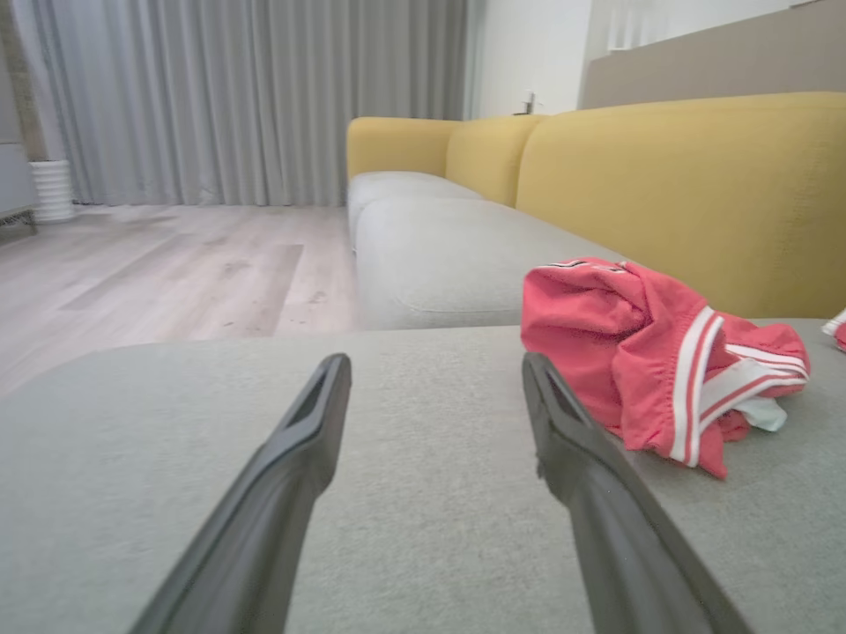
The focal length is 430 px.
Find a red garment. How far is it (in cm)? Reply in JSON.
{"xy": [660, 359], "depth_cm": 26.4}
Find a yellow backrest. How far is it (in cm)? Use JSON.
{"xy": [758, 192], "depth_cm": 69.0}
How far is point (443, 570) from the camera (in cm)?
20.3
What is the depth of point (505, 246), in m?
0.868
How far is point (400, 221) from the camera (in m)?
1.122
